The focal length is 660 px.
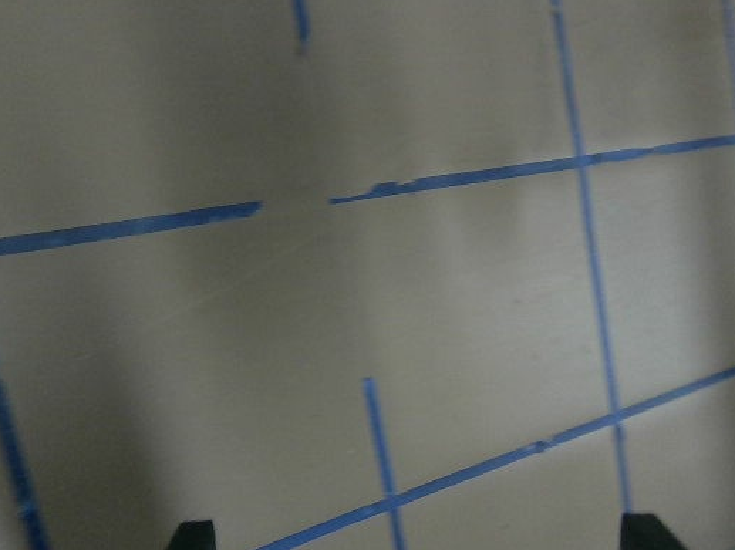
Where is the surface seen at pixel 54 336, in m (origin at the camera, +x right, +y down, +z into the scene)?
(-0.191, 0.037, 0.401)

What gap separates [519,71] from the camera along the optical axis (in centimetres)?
56.2

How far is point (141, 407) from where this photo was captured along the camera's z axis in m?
0.425

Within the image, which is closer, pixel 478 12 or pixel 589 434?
pixel 478 12

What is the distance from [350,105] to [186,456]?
0.275m

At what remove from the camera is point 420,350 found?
20.57 inches

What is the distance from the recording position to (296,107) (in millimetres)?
470

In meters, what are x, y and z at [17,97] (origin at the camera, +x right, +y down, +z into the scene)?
(-0.206, -0.105, 0.389)

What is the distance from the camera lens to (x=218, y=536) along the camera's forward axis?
45.0 cm

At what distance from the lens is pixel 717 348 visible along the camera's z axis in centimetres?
69.2

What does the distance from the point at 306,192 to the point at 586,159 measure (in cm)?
27.5

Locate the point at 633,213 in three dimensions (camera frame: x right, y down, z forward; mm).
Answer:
(252, -58, 630)

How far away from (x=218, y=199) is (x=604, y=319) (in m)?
0.375

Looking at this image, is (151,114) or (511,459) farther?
(511,459)

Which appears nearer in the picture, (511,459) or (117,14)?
(117,14)

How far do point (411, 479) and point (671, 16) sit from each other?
505 millimetres

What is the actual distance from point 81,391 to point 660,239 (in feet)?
1.749

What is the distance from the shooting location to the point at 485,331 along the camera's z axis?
1.811ft

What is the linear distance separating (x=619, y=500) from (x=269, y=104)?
488mm

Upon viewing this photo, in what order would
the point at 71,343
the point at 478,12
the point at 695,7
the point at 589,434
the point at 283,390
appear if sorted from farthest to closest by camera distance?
1. the point at 695,7
2. the point at 589,434
3. the point at 478,12
4. the point at 283,390
5. the point at 71,343

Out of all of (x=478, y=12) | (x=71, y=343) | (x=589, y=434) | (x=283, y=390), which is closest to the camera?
(x=71, y=343)

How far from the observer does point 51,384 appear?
0.400m

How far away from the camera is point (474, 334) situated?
21.52 inches
